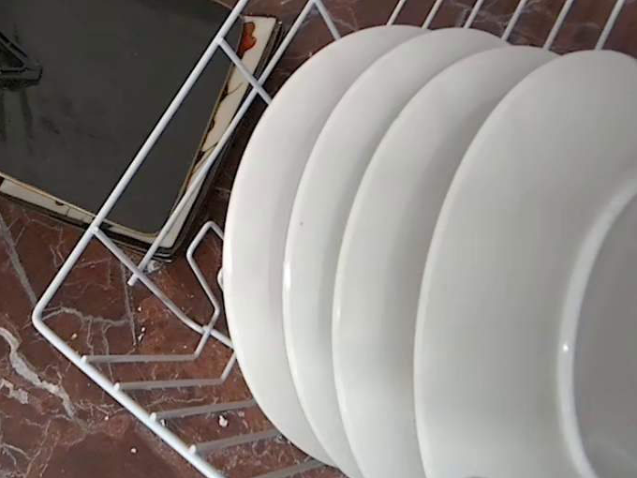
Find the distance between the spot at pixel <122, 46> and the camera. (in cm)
The depth is 46 cm.
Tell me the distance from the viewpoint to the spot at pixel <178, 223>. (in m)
I'd say 0.45 m.
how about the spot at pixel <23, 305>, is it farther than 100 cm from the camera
no
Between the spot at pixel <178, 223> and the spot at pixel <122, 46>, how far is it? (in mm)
They're about 141 mm apart.
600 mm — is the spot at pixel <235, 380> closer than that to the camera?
yes
